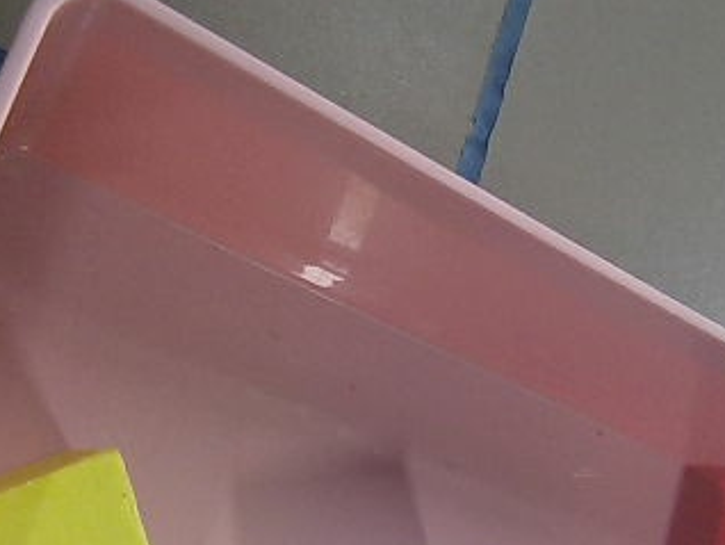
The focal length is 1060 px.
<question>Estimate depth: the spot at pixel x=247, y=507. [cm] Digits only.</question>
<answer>32.2</answer>
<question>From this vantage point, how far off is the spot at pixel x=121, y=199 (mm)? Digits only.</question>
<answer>314</answer>
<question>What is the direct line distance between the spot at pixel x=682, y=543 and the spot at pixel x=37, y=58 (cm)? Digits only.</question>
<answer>30.3</answer>
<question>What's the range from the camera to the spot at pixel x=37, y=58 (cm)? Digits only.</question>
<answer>22.7</answer>
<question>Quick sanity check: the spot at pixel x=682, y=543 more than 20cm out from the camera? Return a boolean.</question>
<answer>True</answer>
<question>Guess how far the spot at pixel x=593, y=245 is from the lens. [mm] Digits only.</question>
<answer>407</answer>
